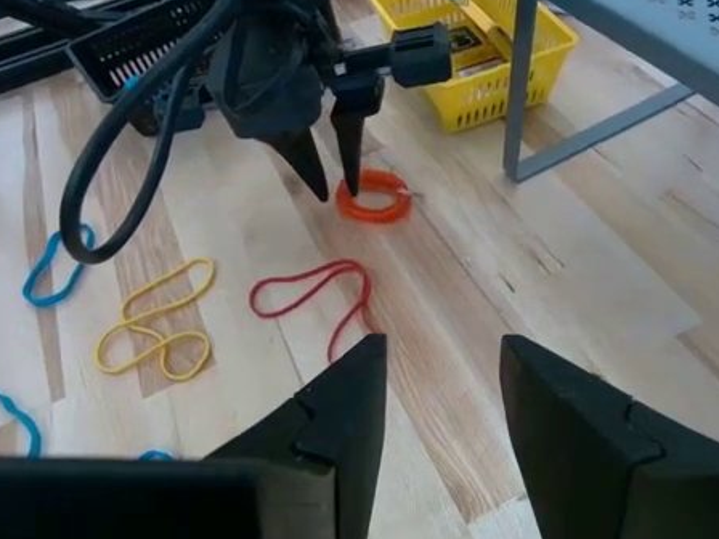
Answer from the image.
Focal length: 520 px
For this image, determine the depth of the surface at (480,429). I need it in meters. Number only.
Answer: 0.273
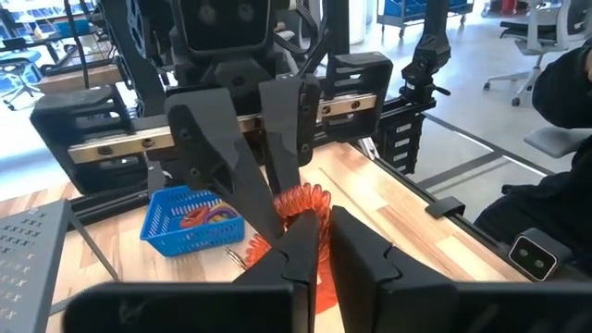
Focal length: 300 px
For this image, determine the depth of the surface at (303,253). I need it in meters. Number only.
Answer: 0.070
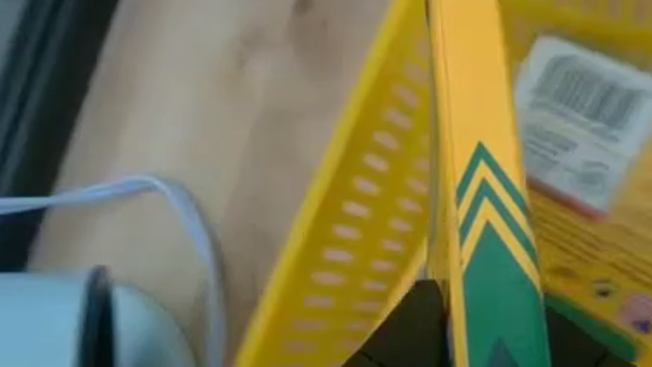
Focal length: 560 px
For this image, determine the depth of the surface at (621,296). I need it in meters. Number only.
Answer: 0.136
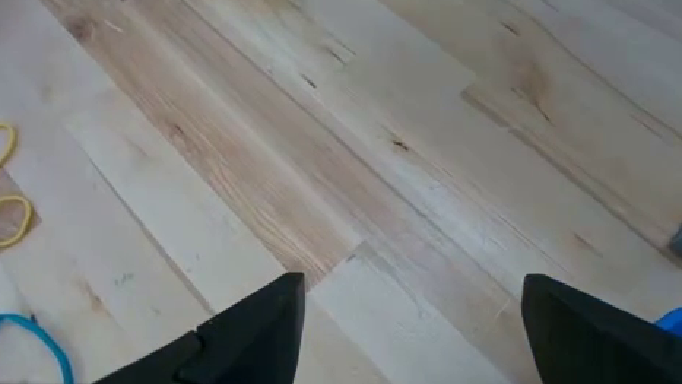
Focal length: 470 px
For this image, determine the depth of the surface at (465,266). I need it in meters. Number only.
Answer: 0.259
